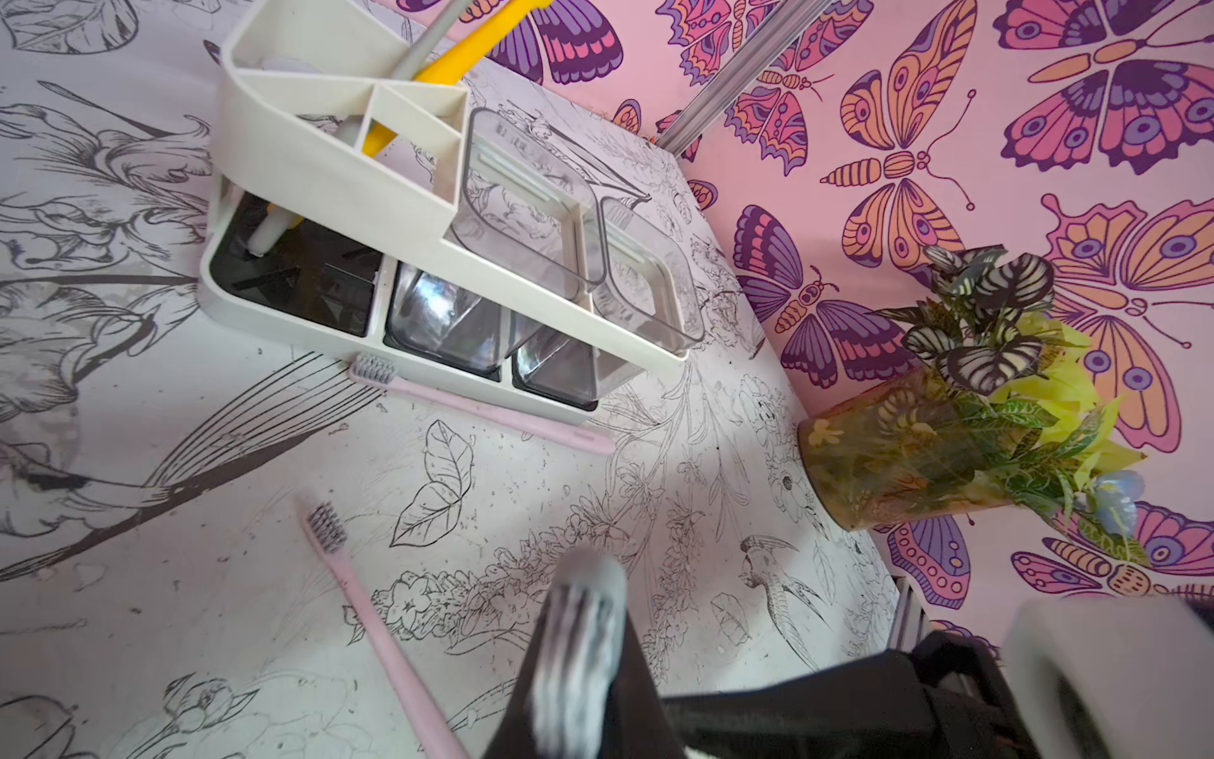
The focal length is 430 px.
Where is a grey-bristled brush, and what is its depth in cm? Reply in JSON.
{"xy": [588, 594], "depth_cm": 6.7}
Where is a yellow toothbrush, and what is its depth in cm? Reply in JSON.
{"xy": [444, 72], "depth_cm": 17.5}
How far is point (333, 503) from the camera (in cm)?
19.2
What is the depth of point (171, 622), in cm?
14.5
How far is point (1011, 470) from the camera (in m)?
0.401
